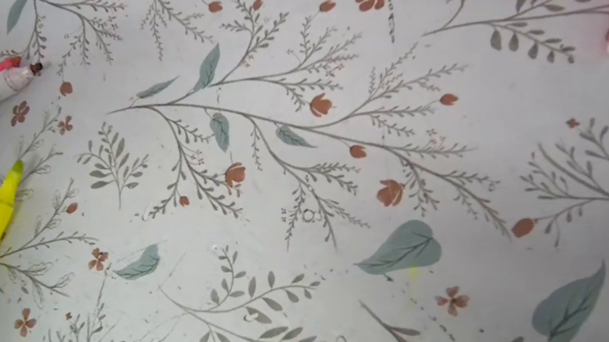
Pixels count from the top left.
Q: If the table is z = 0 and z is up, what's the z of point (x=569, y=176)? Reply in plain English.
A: Relative to the table, the height of point (x=569, y=176) is 0.0cm.
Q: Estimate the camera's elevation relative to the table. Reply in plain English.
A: The lens's height over the table is 20.0cm.
